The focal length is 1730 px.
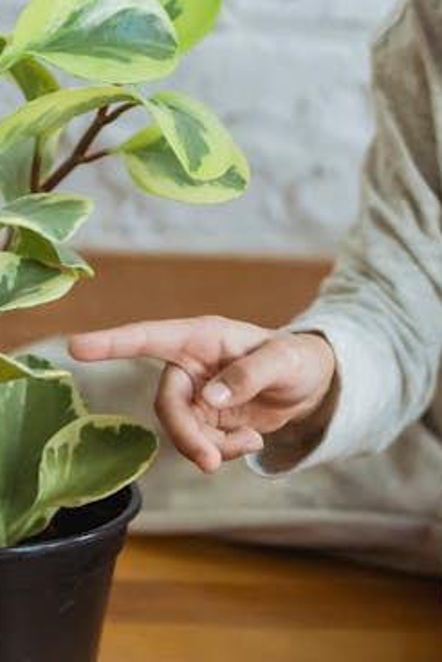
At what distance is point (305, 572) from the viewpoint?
128cm

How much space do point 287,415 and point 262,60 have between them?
501 millimetres

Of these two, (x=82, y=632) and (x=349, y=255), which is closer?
(x=82, y=632)

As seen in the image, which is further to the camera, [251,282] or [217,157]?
[251,282]

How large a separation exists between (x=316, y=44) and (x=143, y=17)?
0.60m

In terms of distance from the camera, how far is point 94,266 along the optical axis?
1.44 metres

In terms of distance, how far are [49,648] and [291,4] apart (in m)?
0.67

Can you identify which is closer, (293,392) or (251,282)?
(293,392)

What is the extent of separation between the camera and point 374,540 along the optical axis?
127 centimetres

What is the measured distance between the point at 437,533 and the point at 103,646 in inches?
10.3

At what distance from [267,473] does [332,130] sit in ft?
1.51

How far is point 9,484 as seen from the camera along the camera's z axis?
96cm

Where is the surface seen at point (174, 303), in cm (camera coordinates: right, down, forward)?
(-4, -2, 147)

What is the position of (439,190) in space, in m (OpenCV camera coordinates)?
(0.15, -0.09, 1.16)

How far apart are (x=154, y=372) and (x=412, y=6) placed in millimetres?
320

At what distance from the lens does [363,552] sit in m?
1.29

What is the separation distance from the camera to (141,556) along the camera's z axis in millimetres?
1279

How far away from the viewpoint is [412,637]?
1.18 m

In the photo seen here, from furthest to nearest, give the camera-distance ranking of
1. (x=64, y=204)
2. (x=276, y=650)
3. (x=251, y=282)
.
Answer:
(x=251, y=282)
(x=276, y=650)
(x=64, y=204)

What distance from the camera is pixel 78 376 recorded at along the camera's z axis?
1281 millimetres

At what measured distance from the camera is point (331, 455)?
106 cm

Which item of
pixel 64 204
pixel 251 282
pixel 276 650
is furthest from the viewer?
pixel 251 282

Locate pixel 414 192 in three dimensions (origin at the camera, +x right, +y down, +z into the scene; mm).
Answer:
(128, -92, 1146)
